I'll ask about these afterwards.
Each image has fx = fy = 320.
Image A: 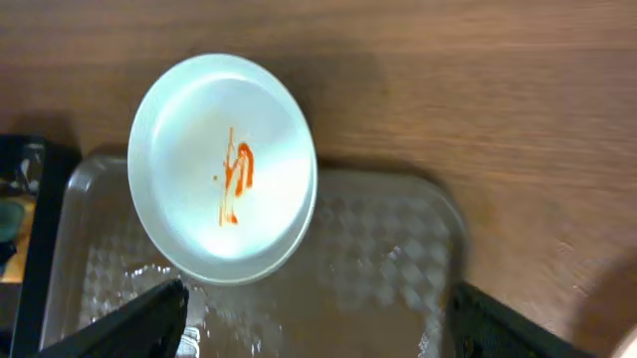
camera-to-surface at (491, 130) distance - 9.2 in
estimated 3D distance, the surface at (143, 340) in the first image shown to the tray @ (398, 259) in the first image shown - 7.8 in
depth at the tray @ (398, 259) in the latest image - 9.6 in
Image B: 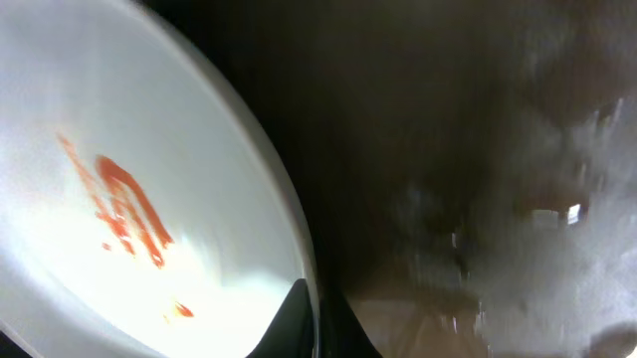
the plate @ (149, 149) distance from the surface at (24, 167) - 3.1 in
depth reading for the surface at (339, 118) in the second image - 3.1 in
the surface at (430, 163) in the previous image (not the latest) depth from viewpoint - 9.6 in
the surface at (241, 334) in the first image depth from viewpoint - 11.0 in
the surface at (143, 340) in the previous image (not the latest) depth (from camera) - 2.9 in
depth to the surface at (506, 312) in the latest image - 3.0 in
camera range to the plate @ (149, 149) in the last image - 4.4 in
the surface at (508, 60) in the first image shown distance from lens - 9.3 in
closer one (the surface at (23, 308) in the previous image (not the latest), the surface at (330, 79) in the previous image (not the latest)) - the surface at (330, 79) in the previous image (not the latest)
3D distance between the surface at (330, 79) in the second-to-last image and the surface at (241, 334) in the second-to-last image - 9.3 in
